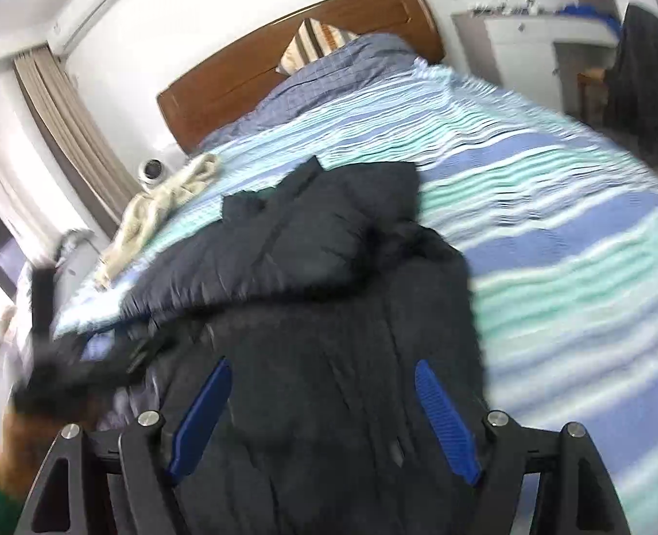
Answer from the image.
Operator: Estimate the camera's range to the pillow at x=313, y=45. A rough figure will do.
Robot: I'd say 129 cm.
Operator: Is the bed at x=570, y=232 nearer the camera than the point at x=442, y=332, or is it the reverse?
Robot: Going with the point at x=442, y=332.
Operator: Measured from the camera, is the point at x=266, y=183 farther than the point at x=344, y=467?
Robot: yes
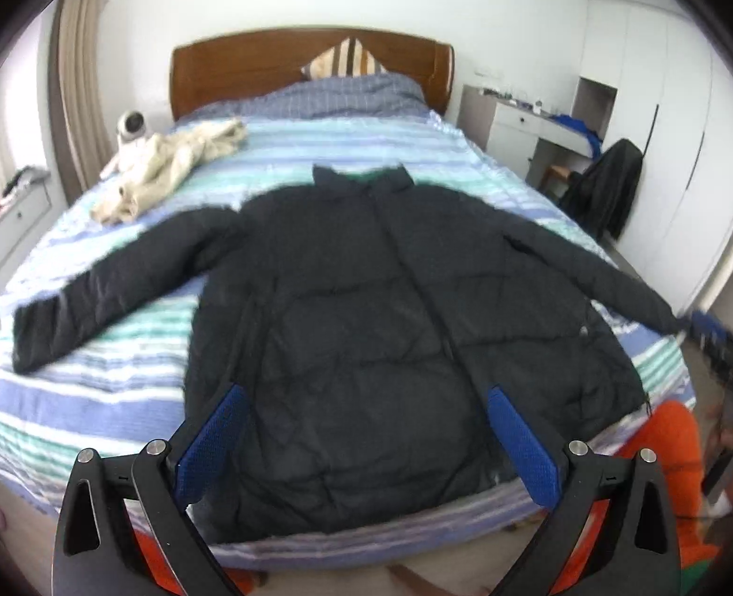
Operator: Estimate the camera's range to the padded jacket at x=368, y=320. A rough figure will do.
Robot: I'd say 28 cm.
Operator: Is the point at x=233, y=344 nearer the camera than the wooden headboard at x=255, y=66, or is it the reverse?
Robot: Going with the point at x=233, y=344.
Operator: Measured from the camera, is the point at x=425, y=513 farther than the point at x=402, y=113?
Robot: no
